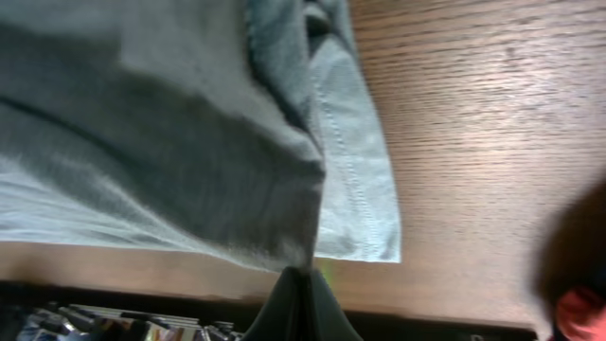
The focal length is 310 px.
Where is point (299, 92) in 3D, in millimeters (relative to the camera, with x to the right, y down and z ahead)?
(0, -27, 106)

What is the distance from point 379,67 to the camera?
10.0 cm

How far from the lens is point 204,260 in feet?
0.84

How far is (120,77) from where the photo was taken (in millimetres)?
119

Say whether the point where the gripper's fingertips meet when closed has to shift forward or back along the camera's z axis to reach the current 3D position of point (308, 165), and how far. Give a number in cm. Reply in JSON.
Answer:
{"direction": "forward", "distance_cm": 3.9}

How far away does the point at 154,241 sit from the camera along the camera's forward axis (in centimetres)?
23.1

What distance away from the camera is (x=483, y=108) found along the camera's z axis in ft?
0.35

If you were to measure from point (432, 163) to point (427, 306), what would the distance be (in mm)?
186

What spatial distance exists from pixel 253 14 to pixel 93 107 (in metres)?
0.09

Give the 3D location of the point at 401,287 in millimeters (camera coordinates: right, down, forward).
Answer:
(79, 91, 238)

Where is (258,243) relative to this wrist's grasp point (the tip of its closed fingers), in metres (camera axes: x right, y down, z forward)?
(-0.021, 0.004, 0.066)

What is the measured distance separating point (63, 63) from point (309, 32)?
0.10 meters

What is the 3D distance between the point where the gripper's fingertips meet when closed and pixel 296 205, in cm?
5.4

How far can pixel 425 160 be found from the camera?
0.13 metres

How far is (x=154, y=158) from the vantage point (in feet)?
0.49

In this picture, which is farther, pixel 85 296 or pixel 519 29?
pixel 85 296

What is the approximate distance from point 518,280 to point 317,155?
17.4cm

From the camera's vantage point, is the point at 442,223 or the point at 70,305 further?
the point at 70,305

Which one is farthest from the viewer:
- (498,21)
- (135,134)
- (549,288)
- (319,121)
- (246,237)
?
(549,288)

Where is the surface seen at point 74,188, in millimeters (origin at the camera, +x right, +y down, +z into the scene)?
(-121, 10, 163)

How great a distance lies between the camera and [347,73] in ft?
0.33

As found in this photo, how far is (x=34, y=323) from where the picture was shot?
1.502 feet

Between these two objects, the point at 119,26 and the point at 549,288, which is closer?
the point at 119,26

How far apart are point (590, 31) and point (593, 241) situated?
0.12 m

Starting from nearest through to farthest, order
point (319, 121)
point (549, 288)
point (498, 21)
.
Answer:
point (498, 21)
point (319, 121)
point (549, 288)

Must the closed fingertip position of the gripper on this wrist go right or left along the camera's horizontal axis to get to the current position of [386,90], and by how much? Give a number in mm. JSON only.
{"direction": "right", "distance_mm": 30}

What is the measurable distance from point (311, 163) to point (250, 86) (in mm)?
42
